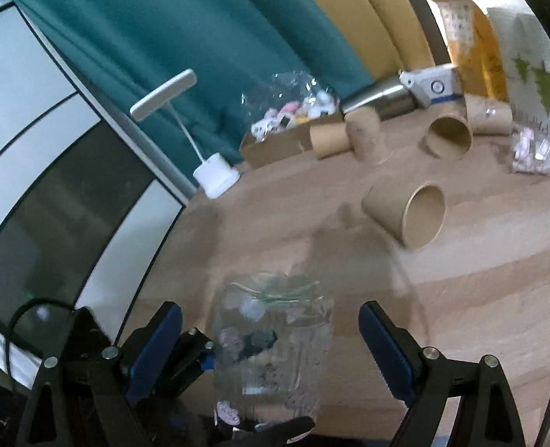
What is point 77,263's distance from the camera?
397mm

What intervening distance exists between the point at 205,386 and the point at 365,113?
1.519 ft

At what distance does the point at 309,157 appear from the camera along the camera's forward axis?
502mm

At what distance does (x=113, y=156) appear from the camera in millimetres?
518

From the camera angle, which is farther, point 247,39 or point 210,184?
point 210,184

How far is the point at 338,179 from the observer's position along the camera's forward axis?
0.398m

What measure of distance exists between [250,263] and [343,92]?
422 mm

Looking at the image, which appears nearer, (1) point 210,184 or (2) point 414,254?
(2) point 414,254

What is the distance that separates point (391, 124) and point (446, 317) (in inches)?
15.83

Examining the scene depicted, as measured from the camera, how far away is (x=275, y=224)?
0.405 m

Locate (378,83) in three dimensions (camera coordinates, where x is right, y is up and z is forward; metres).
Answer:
(0.222, 0.303, 0.418)

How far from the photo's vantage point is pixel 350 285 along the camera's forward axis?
0.255 meters

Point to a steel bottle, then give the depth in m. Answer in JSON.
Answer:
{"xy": [383, 94], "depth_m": 0.407}

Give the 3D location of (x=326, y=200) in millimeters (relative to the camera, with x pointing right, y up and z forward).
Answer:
(82, 38, 378)

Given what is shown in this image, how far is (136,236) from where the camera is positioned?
1.786 ft

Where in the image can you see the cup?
[274, 351]

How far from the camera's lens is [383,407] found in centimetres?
14.6

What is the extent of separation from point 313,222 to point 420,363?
0.303 meters

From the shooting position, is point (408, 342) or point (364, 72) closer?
point (408, 342)
